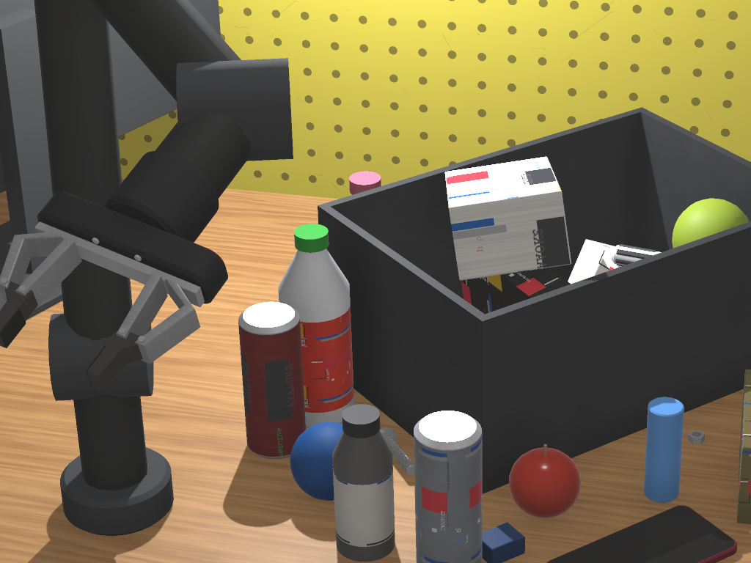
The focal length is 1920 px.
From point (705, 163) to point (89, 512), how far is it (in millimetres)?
686

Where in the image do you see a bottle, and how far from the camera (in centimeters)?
(321, 325), 168.5 centimeters

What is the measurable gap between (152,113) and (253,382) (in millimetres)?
542

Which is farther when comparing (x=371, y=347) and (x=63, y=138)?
(x=371, y=347)

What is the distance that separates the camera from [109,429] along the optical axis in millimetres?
1566

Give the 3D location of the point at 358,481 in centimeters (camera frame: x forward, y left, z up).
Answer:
(151.9, 1.3, -15.9)

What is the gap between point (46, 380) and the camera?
1820 mm

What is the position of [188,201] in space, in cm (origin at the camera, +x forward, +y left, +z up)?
(127.3, 12.4, 5.3)

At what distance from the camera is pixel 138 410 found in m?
1.580

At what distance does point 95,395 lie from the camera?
5.083ft

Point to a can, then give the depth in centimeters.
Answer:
(448, 488), 148.1 centimeters

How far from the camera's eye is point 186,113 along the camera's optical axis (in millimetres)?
1306

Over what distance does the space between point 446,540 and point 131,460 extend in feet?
0.908

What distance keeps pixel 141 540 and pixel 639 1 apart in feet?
2.738

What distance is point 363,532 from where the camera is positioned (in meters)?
1.543

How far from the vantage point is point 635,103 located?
2100mm

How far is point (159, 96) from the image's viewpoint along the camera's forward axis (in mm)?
2103

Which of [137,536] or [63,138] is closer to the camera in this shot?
[63,138]

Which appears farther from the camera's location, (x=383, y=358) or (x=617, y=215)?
(x=617, y=215)
